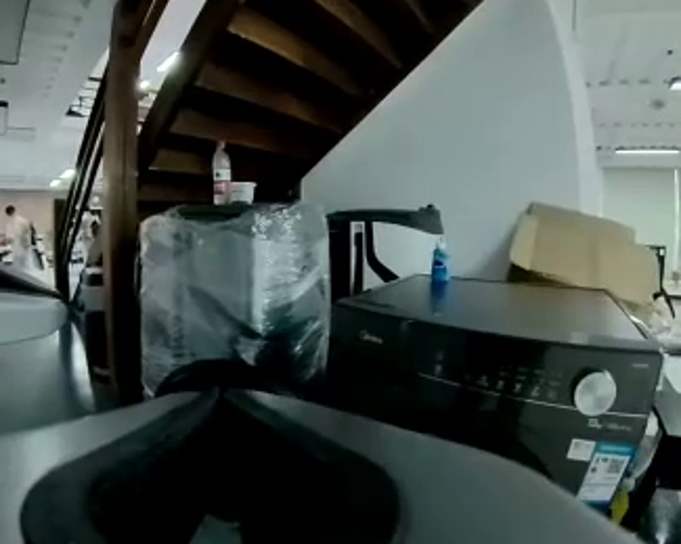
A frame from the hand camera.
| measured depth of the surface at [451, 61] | 5.6 ft |
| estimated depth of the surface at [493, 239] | 5.9 ft |
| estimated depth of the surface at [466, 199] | 6.0 ft |
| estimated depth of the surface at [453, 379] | 1.8 ft |
